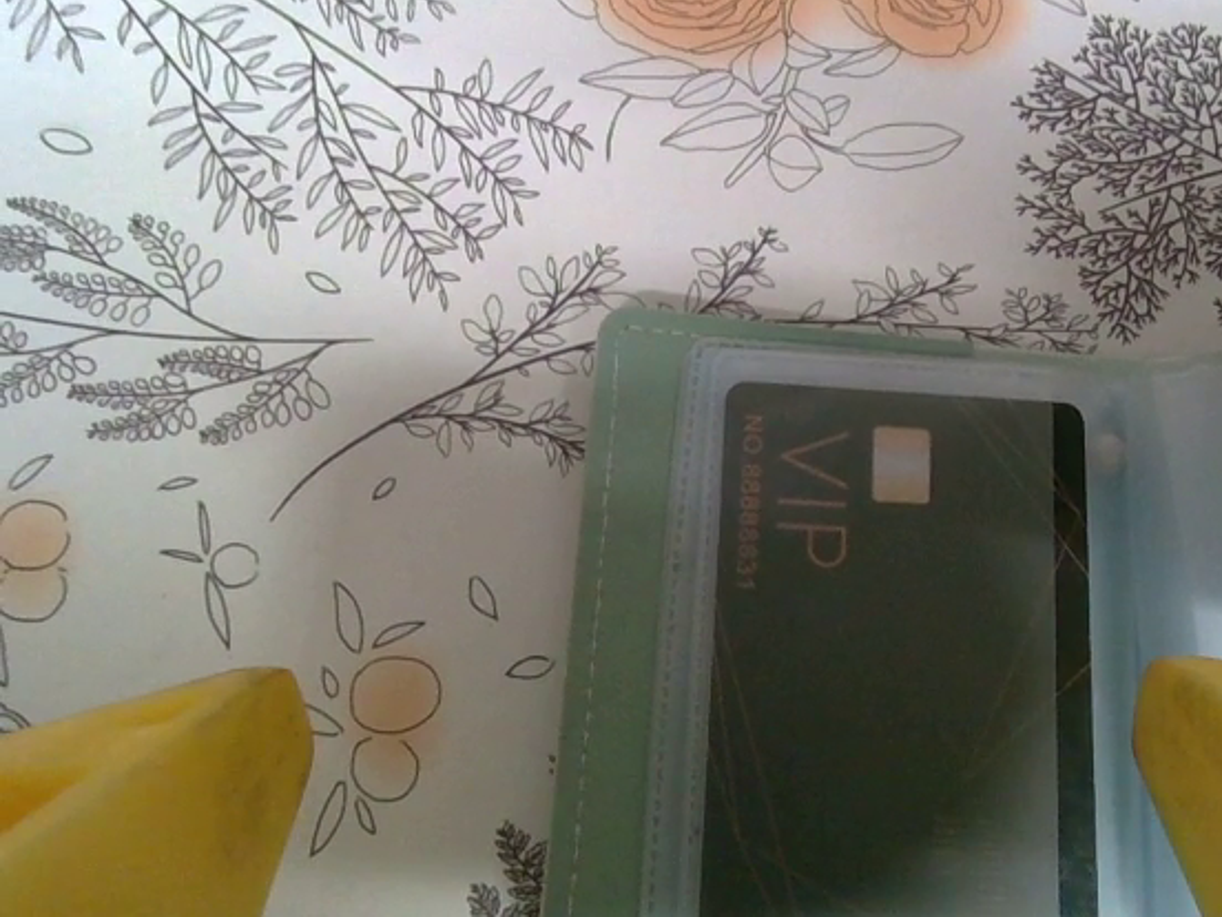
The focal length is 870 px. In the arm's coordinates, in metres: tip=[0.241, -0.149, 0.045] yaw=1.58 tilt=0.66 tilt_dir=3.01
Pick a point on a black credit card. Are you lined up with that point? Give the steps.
Black credit card: pixel (908, 674)
Spot straight below the gripper: (712, 675)
Gap right in the picture: about 0.027 m
Gap up in the picture: about 0.000 m
Picture right, in the arm's axes = (cos(yaw), sin(yaw)) = (cos(1.58), sin(1.58)) = (-0.009, 1.000)
Picture up, in the arm's axes = (-sin(yaw), cos(yaw)) = (-1.000, -0.009)
Move = gap right * picture right + gap up * picture up = 0.027 * (-0.009, 1.000) + 0.000 * (-1.000, -0.009) = (0.000, 0.027) m
New position = tip + move = (0.241, -0.149) + (0.000, 0.027) = (0.241, -0.122) m
Length of the move = sqrt(0.000^2 + 0.027^2) = 0.027 m
Lined up (within 0.02 m)? 0.027 >= 0.02, so no
